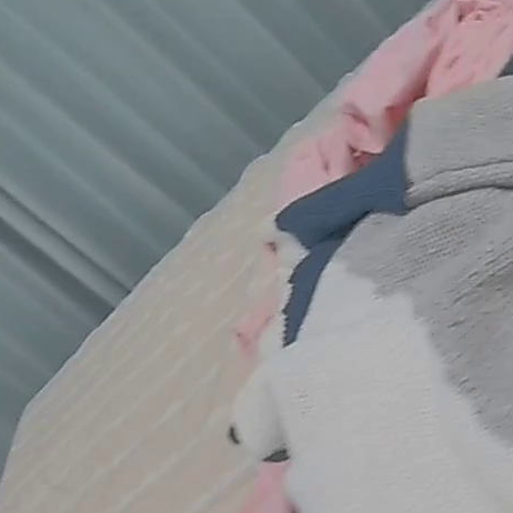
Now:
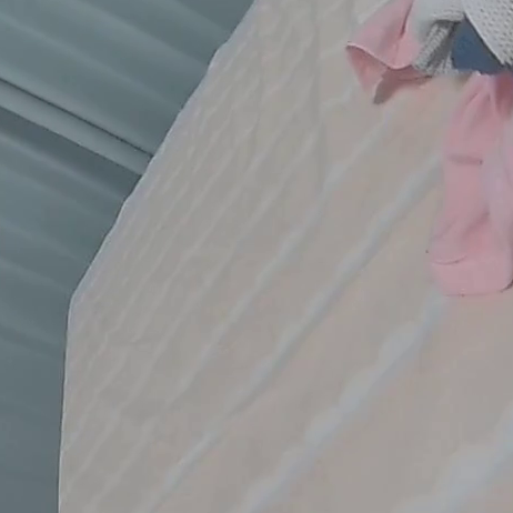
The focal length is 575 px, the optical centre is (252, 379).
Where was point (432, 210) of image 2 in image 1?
[252, 493]
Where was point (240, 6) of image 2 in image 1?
[235, 170]
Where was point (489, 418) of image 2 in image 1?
out of view
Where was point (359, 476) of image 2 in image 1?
out of view
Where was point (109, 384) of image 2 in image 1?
out of view
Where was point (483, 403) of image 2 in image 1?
out of view
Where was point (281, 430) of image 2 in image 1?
out of view
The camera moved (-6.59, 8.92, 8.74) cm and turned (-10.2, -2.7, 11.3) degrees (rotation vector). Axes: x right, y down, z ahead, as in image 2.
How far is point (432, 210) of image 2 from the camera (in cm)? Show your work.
In image 1: (252, 493)
Lens distortion: too large to triangulate
Estimated depth ≈ 27.5 cm
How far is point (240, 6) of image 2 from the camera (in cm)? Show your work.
In image 1: (235, 170)
Lens distortion: too large to triangulate
Estimated depth ≈ 97.9 cm
